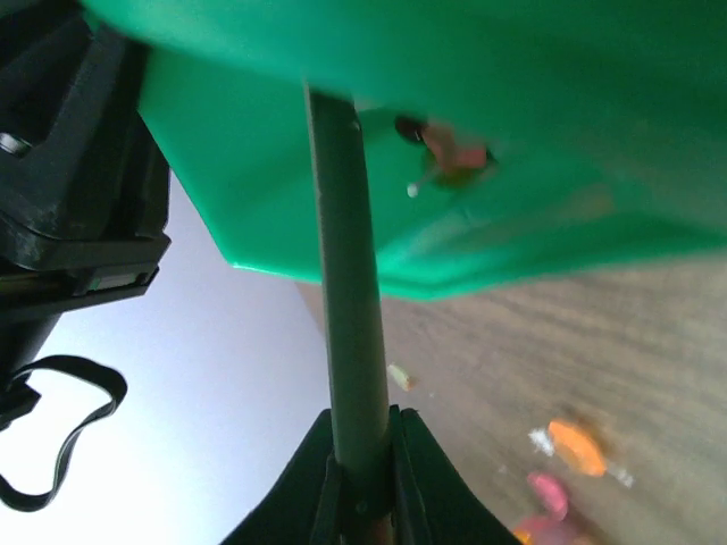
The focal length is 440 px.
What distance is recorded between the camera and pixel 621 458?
0.148m

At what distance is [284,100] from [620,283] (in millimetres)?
100

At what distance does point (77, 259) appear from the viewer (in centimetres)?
11.9

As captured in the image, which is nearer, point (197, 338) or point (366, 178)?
point (366, 178)

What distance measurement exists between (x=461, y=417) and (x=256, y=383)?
0.516 metres

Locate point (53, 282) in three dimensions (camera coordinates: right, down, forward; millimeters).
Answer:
(-88, 3, 125)

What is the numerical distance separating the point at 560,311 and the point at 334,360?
93 millimetres

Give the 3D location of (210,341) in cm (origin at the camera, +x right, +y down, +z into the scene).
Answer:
(-23.4, 10.7, 68.6)

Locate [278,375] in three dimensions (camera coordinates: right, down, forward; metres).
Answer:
(-0.138, 0.173, 0.744)

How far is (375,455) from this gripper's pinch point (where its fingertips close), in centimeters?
2.6

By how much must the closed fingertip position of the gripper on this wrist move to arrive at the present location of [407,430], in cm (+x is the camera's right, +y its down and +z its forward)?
(0.7, -0.6, -1.7)

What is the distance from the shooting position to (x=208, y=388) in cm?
69.7

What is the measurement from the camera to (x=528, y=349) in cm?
16.6

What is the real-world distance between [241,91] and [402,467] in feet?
0.334

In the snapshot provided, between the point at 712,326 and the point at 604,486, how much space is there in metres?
0.103

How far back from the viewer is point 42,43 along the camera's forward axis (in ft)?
0.410

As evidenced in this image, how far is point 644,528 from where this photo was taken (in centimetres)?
15.7

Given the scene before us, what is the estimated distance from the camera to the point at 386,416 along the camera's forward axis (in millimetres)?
74

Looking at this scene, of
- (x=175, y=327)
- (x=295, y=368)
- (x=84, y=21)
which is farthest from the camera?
(x=295, y=368)

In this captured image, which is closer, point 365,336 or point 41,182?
point 365,336

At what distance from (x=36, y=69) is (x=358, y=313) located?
12.9 centimetres

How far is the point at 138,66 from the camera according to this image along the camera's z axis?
0.384 feet

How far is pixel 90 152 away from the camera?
10.9 centimetres

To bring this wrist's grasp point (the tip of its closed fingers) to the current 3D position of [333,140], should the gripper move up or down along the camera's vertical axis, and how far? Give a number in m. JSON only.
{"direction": "up", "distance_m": 0.058}

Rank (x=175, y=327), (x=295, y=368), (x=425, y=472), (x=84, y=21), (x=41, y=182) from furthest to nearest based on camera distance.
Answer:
(x=295, y=368) > (x=175, y=327) > (x=84, y=21) > (x=41, y=182) > (x=425, y=472)

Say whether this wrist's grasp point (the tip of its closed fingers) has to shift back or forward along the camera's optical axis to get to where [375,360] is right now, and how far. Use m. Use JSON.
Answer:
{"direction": "back", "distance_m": 0.022}

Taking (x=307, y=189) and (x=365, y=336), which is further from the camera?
(x=307, y=189)
